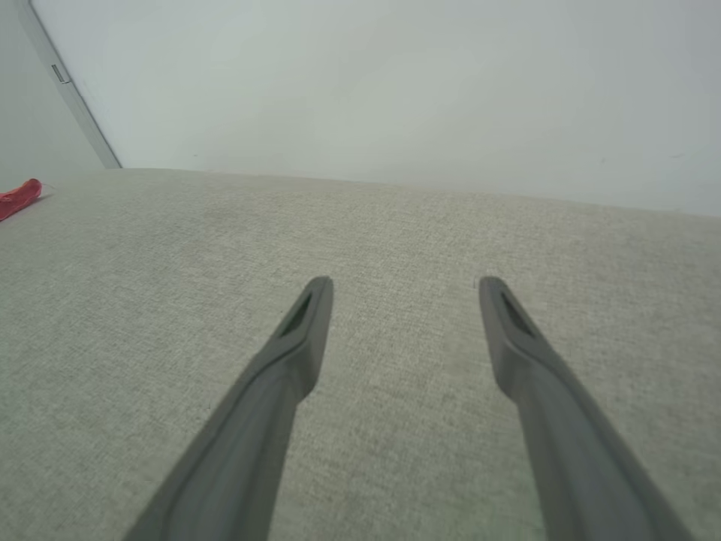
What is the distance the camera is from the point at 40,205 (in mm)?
419

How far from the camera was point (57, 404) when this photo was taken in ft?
0.563

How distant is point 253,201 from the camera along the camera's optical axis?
33.2cm

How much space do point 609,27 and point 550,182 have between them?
165 millimetres

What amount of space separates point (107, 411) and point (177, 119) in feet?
2.177

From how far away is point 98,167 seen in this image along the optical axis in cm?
84.7

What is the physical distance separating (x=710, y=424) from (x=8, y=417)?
0.928 ft

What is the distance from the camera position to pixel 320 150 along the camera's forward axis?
22.34 inches

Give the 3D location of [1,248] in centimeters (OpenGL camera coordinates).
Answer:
(-30.7, 1.9, -33.0)

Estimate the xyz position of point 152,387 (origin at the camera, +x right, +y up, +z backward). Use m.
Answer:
(-0.091, -0.051, -0.170)

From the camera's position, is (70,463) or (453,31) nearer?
(70,463)

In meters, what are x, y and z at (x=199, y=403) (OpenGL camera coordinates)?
(-0.066, -0.055, -0.159)

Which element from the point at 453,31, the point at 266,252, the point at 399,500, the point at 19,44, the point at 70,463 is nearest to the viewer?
the point at 399,500

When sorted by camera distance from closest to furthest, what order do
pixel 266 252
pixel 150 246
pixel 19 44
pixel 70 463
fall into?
pixel 70 463 → pixel 266 252 → pixel 150 246 → pixel 19 44

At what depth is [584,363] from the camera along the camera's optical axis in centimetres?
13.8

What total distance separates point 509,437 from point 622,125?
383 mm

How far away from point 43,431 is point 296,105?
0.490m

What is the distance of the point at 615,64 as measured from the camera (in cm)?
32.5

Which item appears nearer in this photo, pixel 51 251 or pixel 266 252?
pixel 266 252

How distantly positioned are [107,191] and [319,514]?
435 mm

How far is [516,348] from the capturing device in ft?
0.253

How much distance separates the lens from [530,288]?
17.8 cm

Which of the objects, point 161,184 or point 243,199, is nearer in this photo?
point 243,199
